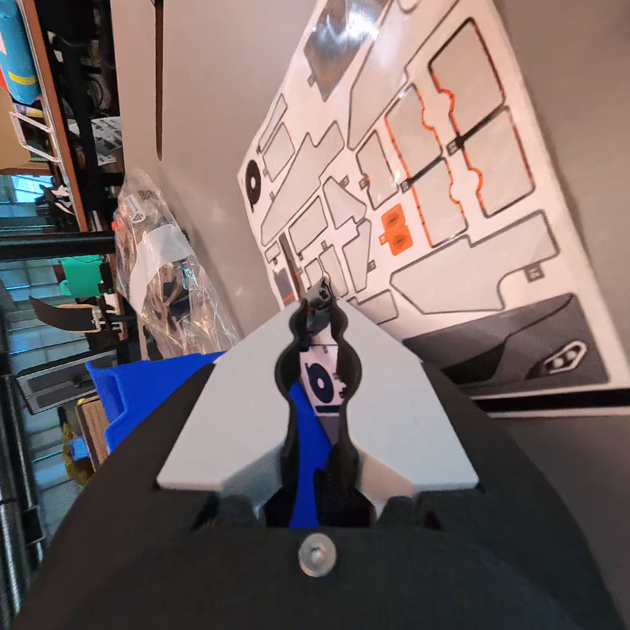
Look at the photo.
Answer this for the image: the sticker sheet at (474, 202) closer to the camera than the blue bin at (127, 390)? Yes.
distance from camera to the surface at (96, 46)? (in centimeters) About 159.8 centimeters.
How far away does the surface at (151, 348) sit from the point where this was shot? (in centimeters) About 51.5 centimeters.
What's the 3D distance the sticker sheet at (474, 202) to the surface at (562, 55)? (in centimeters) About 3.3 centimeters.
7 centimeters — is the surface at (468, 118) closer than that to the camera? No.
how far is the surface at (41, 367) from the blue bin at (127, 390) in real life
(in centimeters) About 131.4 centimeters.
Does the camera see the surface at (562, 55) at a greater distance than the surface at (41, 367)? No.
